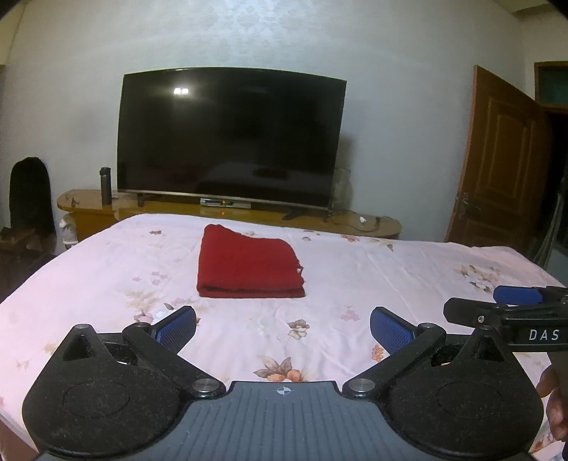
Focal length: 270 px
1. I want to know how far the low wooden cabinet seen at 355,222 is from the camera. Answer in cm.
Approx. 143cm.
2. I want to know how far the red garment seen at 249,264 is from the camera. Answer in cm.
Approx. 56cm.
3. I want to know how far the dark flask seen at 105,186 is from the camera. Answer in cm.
Approx. 124cm.
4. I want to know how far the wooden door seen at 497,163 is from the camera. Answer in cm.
Approx. 134cm.
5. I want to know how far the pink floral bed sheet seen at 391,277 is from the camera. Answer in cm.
Approx. 66cm.
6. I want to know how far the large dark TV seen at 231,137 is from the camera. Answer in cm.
Approx. 124cm.
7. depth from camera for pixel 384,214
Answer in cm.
Approx. 166cm.
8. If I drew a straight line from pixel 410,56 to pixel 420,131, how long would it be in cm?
Approx. 52cm.
